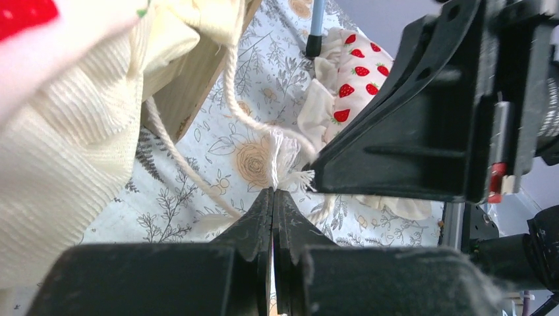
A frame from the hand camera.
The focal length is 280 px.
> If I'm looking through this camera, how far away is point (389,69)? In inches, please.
approximately 13.2 inches
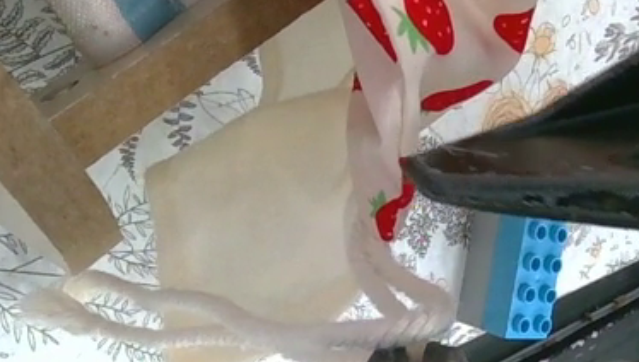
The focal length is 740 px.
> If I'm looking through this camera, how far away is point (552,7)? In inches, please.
approximately 15.9 inches
